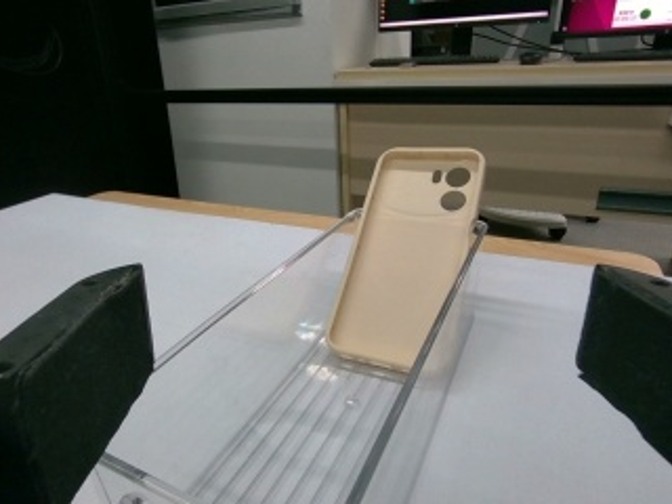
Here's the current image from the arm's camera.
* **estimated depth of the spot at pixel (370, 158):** 1.6 metres.
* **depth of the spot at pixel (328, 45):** 1.4 metres.
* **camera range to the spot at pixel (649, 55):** 1.3 metres.
